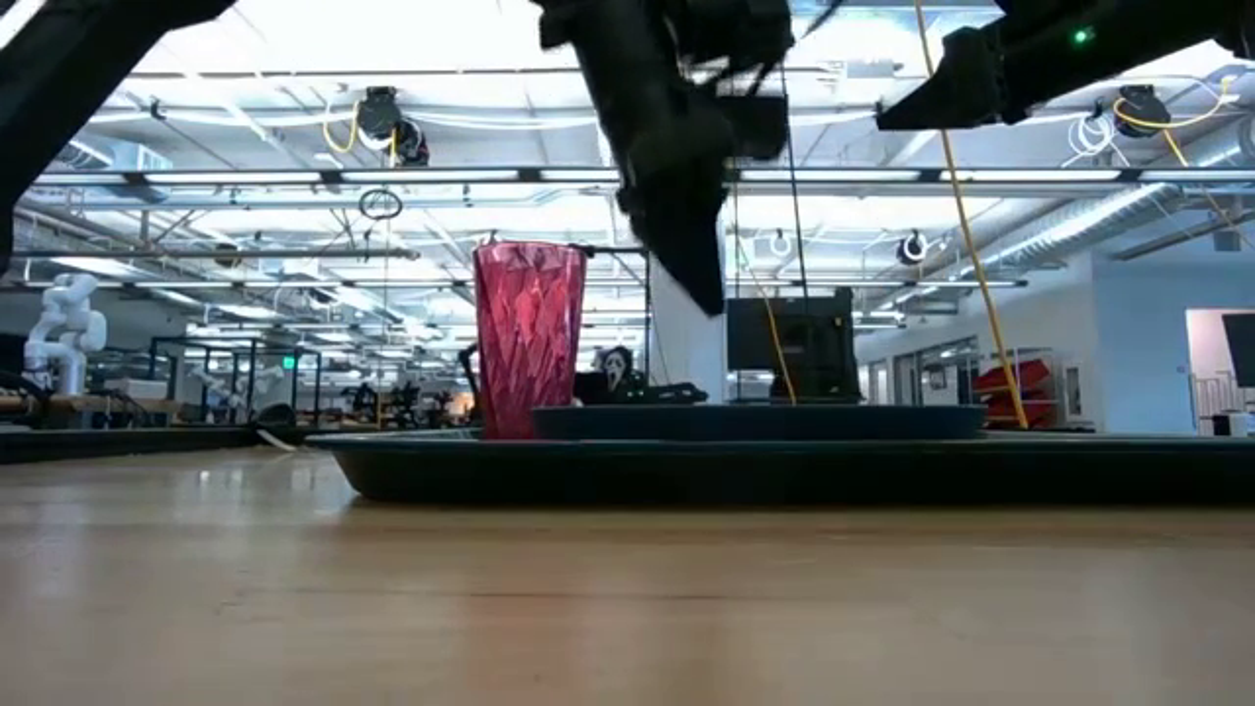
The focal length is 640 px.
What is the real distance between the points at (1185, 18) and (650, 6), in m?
0.305
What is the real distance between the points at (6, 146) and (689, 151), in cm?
40.2
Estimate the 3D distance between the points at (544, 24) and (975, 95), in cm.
26.5
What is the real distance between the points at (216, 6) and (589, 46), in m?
0.261
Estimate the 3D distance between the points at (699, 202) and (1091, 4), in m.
0.269
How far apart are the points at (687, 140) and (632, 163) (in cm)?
2.9
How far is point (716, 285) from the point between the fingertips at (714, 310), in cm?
2.0
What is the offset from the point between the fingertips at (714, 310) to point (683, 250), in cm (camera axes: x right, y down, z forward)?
-2.2, -3.6, -1.8
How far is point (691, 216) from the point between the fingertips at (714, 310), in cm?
6.1
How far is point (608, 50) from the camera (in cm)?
38.6
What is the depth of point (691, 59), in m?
0.431
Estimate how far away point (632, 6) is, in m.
0.387
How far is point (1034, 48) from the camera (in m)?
0.411
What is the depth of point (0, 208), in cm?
39.5
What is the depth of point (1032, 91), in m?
0.421
